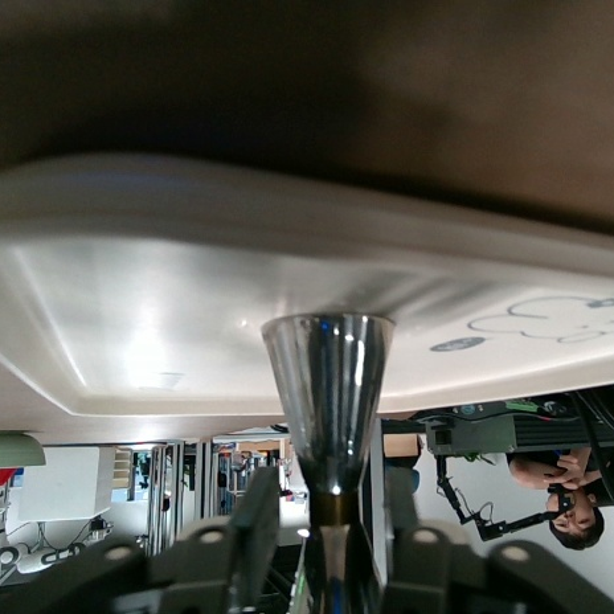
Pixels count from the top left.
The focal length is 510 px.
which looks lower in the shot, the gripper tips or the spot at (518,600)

the spot at (518,600)

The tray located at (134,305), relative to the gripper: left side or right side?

left

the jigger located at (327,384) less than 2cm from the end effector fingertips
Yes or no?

no

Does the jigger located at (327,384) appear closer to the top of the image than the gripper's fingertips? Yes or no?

yes

